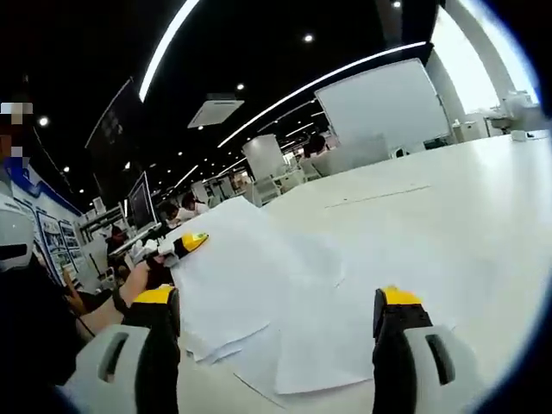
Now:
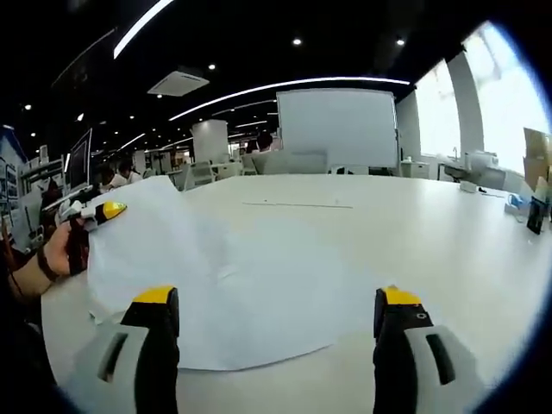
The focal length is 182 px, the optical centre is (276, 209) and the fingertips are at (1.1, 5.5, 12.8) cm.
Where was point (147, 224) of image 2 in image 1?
[236, 248]
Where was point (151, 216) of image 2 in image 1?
[238, 239]
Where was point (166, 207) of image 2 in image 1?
[250, 227]
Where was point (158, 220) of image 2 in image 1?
[248, 241]
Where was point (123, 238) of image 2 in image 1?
[210, 267]
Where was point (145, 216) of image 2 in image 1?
[230, 240]
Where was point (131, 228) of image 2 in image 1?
[217, 255]
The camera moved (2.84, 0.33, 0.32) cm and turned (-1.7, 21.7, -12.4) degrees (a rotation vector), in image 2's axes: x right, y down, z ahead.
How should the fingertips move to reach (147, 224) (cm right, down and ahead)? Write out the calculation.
Same point in image 1: (236, 248)
Lens distortion: too large to triangulate
Depth ~ 23.4 cm
Right of the camera ~ -20.5 cm
Down from the camera ~ 2.4 cm
Offset = (right, down, depth) - fingertips = (-20.5, 2.4, 23.4) - (1.1, 5.5, 12.8) = (-21.6, -3.1, 10.6) cm
Would closing now pinch that exact spot? no
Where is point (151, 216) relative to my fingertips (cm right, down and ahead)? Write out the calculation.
Same point in image 1: (238, 239)
Lens distortion: too large to triangulate
Depth ~ 24.9 cm
Right of the camera ~ -20.7 cm
Down from the camera ~ 1.1 cm
Offset = (right, down, depth) - fingertips = (-20.7, 1.1, 24.9) - (1.1, 5.5, 12.8) = (-21.8, -4.4, 12.1) cm
Would closing now pinch that exact spot? no
